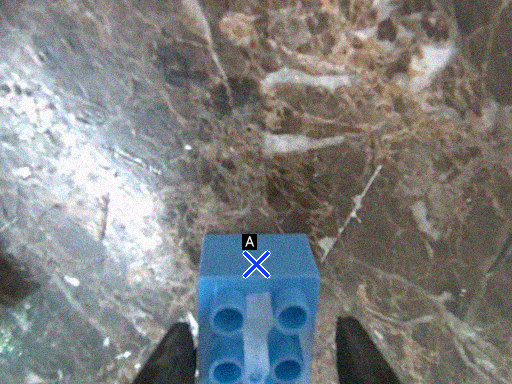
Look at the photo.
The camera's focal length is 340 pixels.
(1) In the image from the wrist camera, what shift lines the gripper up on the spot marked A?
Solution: 0.3 centimeters left and 2.1 centimeters up.
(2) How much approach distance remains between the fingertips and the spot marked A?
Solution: The spot marked A is 0.6 centimeters ahead.
